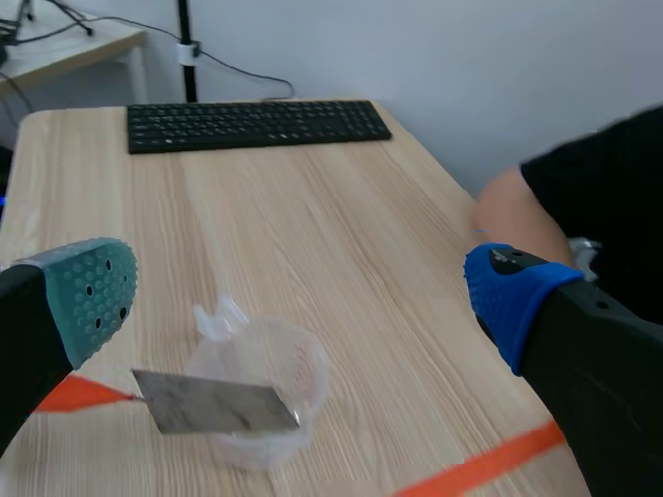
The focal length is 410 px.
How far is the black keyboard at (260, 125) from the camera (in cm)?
65.6
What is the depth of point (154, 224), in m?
0.473
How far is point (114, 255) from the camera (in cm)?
10.0
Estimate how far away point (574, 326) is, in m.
0.077
